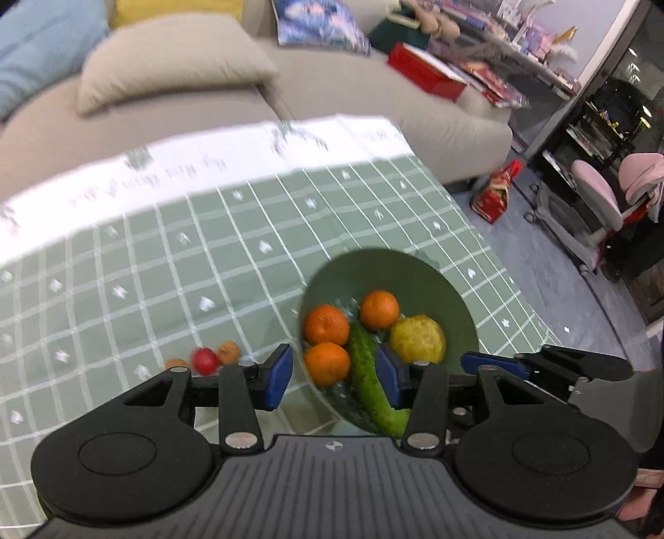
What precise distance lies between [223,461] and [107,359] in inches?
11.72

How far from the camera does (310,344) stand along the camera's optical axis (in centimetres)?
30.3

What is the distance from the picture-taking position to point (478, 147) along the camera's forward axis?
0.972 metres

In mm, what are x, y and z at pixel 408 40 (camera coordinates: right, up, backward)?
(287, 897, -897)

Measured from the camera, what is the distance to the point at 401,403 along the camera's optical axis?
99mm

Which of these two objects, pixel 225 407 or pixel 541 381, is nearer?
pixel 225 407

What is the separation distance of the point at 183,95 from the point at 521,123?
2.419 metres

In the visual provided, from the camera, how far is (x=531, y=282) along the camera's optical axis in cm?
114.2

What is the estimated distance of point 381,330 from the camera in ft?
1.128

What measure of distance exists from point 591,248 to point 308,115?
169.0 cm

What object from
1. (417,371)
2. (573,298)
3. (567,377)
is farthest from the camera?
(573,298)

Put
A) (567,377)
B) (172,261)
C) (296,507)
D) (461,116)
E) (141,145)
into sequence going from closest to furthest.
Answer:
(296,507) → (567,377) → (172,261) → (141,145) → (461,116)

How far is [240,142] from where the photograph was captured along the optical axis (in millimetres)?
484

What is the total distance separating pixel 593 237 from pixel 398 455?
1.977m

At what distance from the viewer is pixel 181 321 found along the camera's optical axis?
0.994 feet

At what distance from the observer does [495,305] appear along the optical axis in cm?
44.0

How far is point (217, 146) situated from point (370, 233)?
0.295 meters

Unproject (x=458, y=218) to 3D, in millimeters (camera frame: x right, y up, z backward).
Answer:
(229, 106, -525)

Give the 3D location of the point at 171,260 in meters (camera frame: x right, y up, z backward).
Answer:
(-0.195, 0.020, -0.336)

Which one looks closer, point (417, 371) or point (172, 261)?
point (417, 371)

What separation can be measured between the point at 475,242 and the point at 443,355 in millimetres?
270

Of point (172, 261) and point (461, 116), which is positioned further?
point (461, 116)

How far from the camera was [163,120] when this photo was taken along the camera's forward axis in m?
0.463
